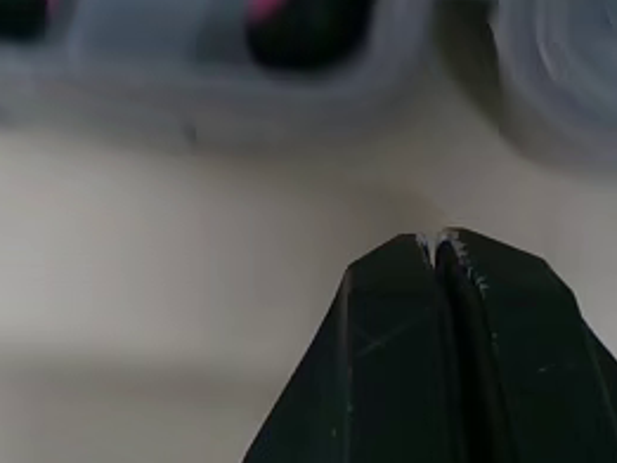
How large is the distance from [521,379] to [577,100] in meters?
0.045

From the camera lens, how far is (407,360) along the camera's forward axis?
0.070 metres

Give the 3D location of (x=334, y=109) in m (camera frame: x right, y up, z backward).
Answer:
(0.003, 0.015, -0.112)

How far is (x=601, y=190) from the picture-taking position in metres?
0.117

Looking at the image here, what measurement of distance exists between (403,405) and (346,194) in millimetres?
56

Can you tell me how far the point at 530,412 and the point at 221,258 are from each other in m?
0.061

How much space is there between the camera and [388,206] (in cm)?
11.8

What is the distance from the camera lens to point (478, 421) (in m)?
0.066

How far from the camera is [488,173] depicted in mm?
118

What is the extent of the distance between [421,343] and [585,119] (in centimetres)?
4.3

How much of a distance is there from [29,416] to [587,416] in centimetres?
7.4

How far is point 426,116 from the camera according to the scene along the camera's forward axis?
0.122 metres

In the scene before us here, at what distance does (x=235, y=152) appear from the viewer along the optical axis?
12.2 cm

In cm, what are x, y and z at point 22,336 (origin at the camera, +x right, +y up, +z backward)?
(-3.6, -1.3, -11.8)

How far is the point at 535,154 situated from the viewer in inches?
4.53

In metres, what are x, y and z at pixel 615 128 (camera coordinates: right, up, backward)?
(0.034, 0.012, -0.102)

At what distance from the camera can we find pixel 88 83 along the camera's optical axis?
114 millimetres

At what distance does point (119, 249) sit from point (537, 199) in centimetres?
5.4
